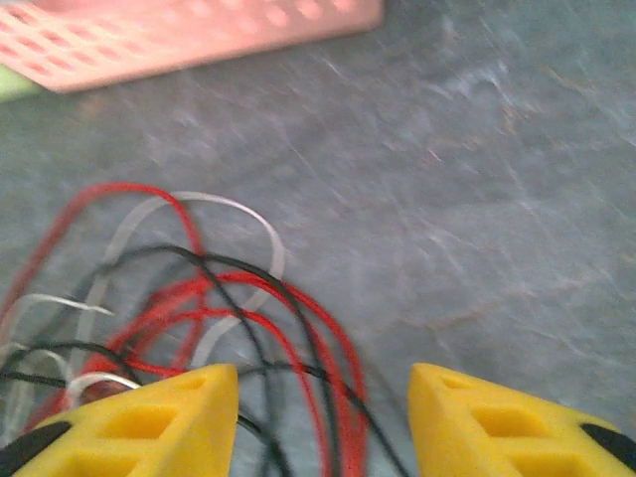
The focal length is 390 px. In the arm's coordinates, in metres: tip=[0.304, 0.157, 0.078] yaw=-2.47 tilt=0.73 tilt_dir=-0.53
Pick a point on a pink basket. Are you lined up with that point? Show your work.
Pink basket: at (70, 45)
Spot straight below the gripper: (372, 358)
Gap right in the image ≈ -0.131 m
Gap up in the image ≈ 0.141 m
Image right, in the arm's axes = (cos(yaw), sin(yaw)) = (cos(-2.47), sin(-2.47)) = (-0.783, -0.622)
Image up, in the arm's axes = (-sin(yaw), cos(yaw)) = (0.622, -0.783)
Move = gap right × image right + gap up × image up = -0.131 × (-0.783, -0.622) + 0.141 × (0.622, -0.783) = (0.190, -0.029) m
Goal = tip + move = (0.304, 0.157) + (0.190, -0.029) = (0.494, 0.128) m
Length of the move = √(0.190² + (-0.029)²) = 0.192 m
Lined up (within 0.02 m)? 0.192 ≥ 0.02, so no
